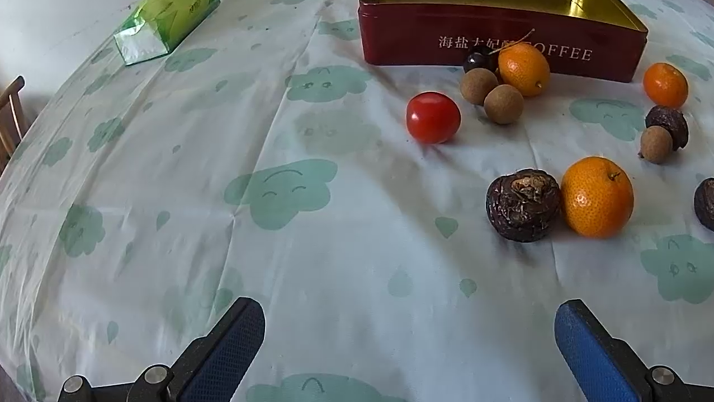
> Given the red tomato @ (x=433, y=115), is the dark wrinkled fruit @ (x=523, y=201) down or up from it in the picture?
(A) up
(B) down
(B)
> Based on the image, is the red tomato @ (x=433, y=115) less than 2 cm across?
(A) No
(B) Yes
(A)
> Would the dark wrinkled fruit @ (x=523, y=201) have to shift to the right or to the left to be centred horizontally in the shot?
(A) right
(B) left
(B)
